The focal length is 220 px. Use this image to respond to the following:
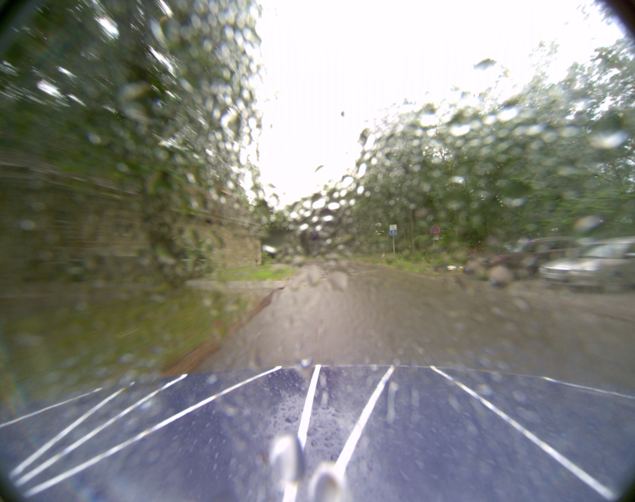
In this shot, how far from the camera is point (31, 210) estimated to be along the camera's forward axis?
27.8 feet

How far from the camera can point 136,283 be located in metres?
10.1

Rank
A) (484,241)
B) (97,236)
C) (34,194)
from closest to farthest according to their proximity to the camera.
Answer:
1. (34,194)
2. (97,236)
3. (484,241)

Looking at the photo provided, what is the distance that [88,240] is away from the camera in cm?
1013

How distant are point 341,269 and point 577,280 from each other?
14393mm

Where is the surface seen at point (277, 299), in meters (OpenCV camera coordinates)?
(-1.53, 1.71, 8.25)

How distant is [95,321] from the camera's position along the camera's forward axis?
4.54 metres

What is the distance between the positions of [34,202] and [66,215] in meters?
1.10

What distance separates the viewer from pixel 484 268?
9.36m

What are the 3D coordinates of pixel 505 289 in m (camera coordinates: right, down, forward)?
(7.14, 1.36, 8.55)

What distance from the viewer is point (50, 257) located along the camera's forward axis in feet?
29.1

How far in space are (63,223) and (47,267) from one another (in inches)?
75.6

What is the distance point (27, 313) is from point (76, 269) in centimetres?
462

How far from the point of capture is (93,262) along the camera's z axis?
967 centimetres

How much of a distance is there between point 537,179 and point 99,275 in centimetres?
2775

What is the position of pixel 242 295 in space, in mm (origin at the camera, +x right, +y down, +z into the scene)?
(-3029, 1644, 8823)

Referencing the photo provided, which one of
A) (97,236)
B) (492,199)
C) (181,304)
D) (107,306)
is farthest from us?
(492,199)

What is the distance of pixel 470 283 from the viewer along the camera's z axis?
33.2 ft

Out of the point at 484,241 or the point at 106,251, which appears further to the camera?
the point at 484,241

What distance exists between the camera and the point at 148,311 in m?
5.31

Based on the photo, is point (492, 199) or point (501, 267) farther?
point (492, 199)

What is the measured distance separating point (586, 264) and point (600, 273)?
489 millimetres

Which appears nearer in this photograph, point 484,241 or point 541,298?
point 541,298
